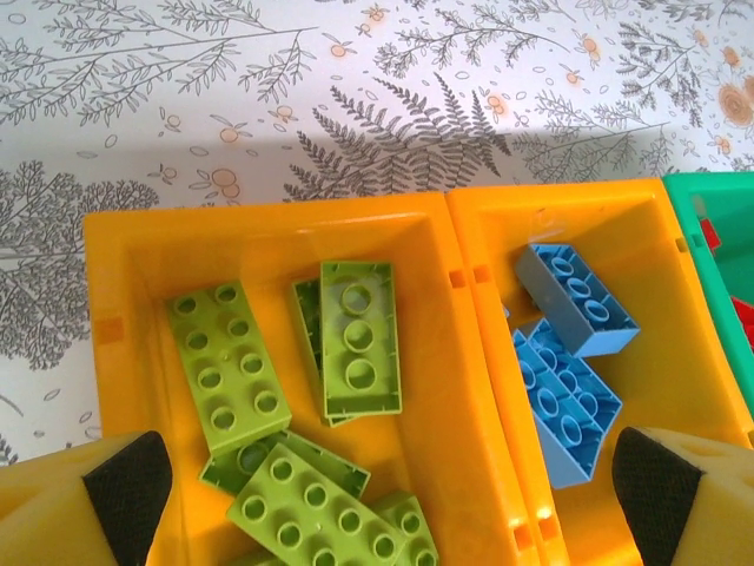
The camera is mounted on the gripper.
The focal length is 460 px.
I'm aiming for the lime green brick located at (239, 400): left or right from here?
left
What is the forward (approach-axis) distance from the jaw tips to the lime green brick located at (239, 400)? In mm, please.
67 millimeters
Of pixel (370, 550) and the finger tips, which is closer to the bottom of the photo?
pixel (370, 550)
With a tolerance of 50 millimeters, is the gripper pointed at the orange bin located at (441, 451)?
no
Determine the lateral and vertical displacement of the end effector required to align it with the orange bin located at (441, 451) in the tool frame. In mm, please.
21 millimeters right and 65 millimeters down
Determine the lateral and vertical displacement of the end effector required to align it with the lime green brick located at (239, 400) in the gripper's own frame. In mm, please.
55 millimeters left and 43 millimeters down
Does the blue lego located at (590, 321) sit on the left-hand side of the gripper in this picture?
no
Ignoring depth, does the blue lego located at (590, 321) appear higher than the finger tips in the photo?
yes
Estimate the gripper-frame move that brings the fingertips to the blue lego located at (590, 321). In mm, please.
101 millimeters right, 43 millimeters down and 125 millimeters forward
